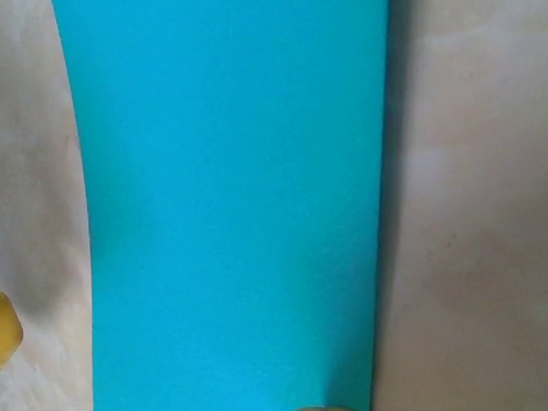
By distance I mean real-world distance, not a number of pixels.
Operator: How much is the distance from pixel (42, 41) to pixel (400, 325)?
Robot: 12.5 centimetres.
Operator: Depth estimate for pixel (264, 31), please.
Robot: 8.5 centimetres.
Operator: So how far away from us is pixel (400, 325) in this picture?
Robot: 7.5 centimetres.
Operator: does pixel (191, 255) exceed 6 centimetres in distance from the camera
(Y/N)
Robot: Y.
Operator: Estimate how far from the lens pixel (58, 342) is.
Robot: 18.6 centimetres.
Operator: How far from the camera would you say pixel (42, 41) is?
Robot: 14.6 centimetres.
